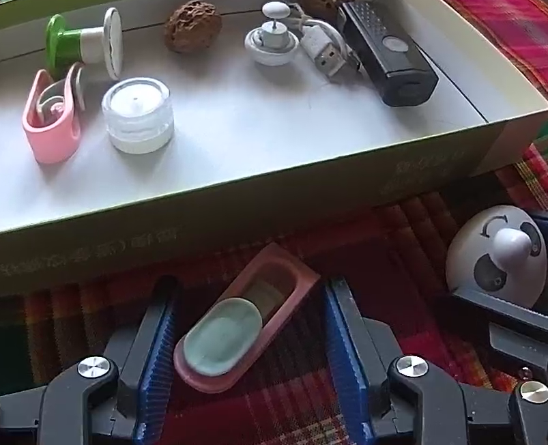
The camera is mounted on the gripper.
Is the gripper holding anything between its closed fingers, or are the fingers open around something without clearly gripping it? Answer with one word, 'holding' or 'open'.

open

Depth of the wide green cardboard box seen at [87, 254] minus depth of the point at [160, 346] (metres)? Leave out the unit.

0.023

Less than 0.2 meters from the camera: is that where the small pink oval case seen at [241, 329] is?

yes

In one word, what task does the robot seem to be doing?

Grasping

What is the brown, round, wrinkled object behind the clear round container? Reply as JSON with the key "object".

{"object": "walnut"}

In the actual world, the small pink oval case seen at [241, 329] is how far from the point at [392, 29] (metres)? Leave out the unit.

0.161

